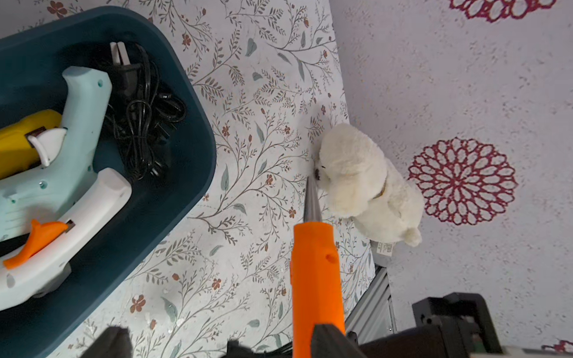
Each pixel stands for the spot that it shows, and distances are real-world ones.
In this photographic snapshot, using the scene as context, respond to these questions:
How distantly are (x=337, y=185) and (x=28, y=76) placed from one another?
1.370 feet

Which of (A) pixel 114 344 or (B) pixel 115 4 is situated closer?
(A) pixel 114 344

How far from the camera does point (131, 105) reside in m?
0.222

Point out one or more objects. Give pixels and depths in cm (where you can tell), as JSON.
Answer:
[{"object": "coiled cord", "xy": [142, 120]}, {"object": "plush toy", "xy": [364, 183], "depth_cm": 48.9}]

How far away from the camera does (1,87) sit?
0.175 metres

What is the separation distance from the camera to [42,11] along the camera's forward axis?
203mm

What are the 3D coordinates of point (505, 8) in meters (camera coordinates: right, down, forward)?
(0.348, -0.262, 0.557)

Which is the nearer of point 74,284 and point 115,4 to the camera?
point 74,284

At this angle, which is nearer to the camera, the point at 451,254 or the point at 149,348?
the point at 149,348

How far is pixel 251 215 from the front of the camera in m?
0.395

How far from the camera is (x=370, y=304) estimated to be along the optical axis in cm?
69.2

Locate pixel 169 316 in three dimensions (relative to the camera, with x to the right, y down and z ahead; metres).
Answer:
(-0.125, 0.137, 0.293)

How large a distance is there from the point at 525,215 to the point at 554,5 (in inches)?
12.64

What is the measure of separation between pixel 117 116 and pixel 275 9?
0.320 m

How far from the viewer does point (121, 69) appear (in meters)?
0.208

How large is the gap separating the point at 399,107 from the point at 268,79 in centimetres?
36.3

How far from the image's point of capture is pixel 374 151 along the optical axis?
49.8 cm

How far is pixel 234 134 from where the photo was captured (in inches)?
14.73
